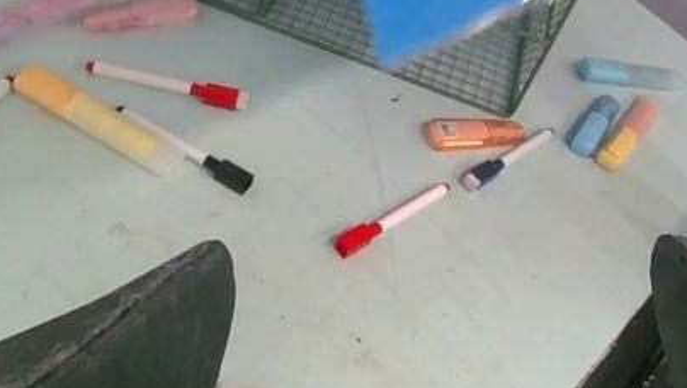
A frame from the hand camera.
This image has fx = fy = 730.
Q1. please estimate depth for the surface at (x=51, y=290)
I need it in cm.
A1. 44.1 cm

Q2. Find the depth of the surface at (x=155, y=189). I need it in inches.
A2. 19.5 in

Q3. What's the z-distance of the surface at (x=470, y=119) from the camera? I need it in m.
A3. 0.582 m

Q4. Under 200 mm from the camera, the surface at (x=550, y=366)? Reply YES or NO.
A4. NO

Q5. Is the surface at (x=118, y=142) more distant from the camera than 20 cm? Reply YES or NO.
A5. YES

